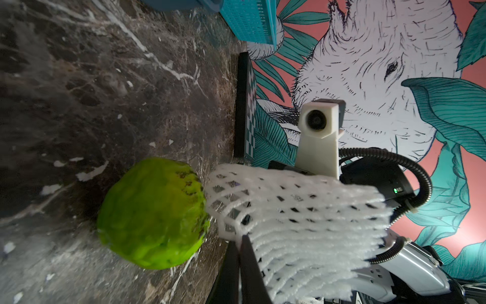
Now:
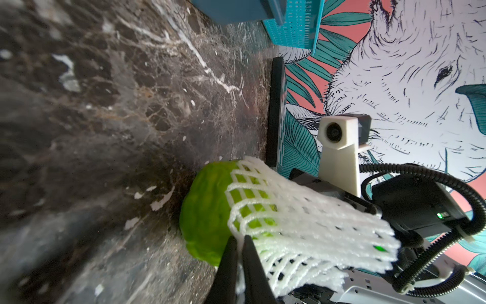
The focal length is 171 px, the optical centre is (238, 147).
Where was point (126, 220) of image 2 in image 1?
[44, 185]
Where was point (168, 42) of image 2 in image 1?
[93, 22]
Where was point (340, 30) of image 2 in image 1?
[303, 28]
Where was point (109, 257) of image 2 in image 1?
[22, 218]
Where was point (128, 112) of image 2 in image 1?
[42, 82]
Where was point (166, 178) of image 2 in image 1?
[96, 152]
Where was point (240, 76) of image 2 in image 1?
[194, 66]
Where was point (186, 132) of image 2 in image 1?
[122, 111]
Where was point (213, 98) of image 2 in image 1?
[157, 82]
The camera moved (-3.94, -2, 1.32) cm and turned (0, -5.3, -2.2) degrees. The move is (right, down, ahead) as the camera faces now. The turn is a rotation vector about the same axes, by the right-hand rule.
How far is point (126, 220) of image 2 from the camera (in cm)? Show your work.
In image 1: (44, 185)
Lens distortion: small
With the camera's turn undone = (44, 185) rotated by (0, 5.3, 2.2) degrees = (76, 175)
Shift in x = 76 - 126 = -50 px
Pixels from centre = 76 - 238 = -162 px
Depth = (focal length * move right - pixels from centre * move ahead) / shift = (171 * (-3.94) - (-162) * 1.32) / (-50) = (-673.74 - (-213.84)) / (-50) = -459.9 / (-50) = 9.2 cm
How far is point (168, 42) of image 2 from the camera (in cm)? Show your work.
In image 1: (93, 22)
Lens distortion: small, but non-square pixels can throw off triangulation
Depth by eye ≈ 11.3 cm
